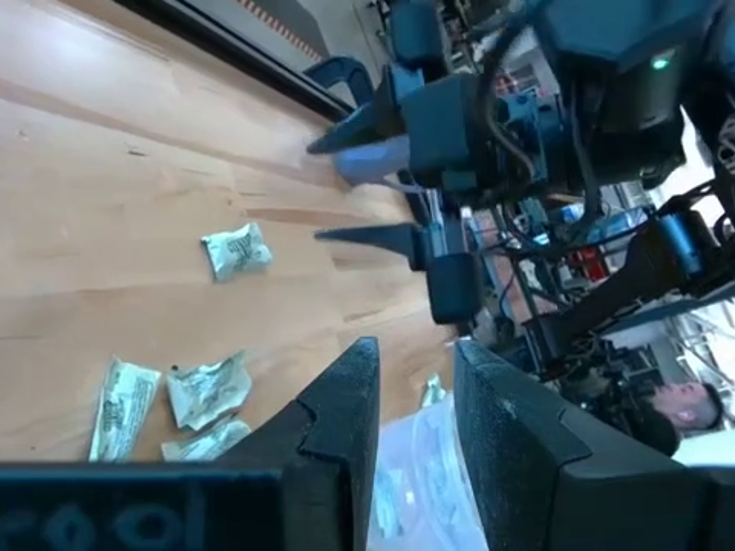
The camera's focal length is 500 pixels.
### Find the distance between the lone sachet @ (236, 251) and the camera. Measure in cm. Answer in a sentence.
The estimated depth of the lone sachet @ (236, 251) from the camera is 31.1cm.

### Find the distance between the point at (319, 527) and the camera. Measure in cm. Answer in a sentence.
The estimated depth of the point at (319, 527) from the camera is 5.1cm.

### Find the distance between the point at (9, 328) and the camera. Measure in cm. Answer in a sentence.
The estimated depth of the point at (9, 328) from the camera is 18.3cm.

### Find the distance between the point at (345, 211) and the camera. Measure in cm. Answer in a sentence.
The estimated depth of the point at (345, 211) from the camera is 51.9cm.

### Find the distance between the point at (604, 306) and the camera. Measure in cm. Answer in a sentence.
The estimated depth of the point at (604, 306) from the camera is 58.1cm.

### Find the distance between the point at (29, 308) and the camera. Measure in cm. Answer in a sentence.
The estimated depth of the point at (29, 308) from the camera is 19.2cm.

